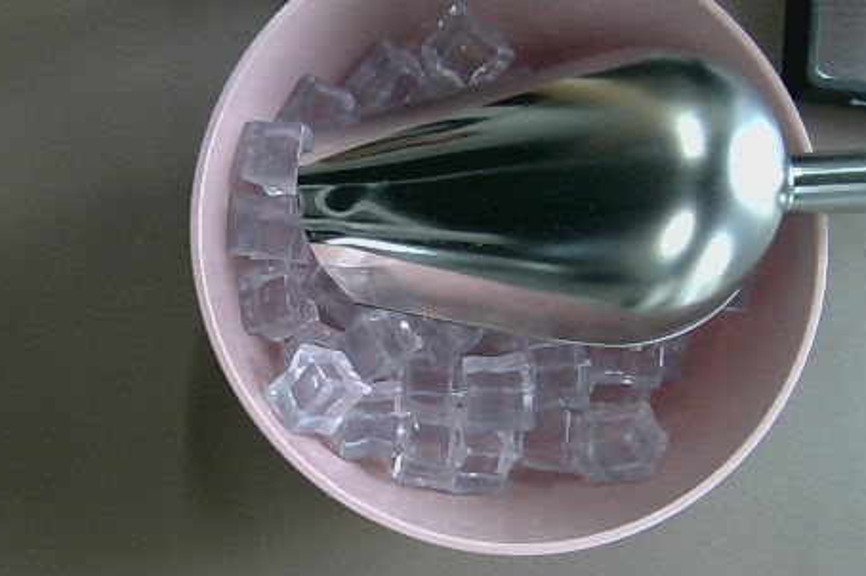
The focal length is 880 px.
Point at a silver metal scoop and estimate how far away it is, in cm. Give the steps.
Position in the image: (588, 206)
Endpoints: (591, 70), (642, 342)
Size in pixels = √((642 − 591)² + (342 − 70)²) = 277 px
Real size ≈ 8.4 cm
Depth = focal length × real size / size in pixels = 880 × 8.4 / 277 = 26.7 cm
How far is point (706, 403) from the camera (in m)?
0.297
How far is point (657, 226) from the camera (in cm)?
25.5
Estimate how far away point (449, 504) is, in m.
0.303
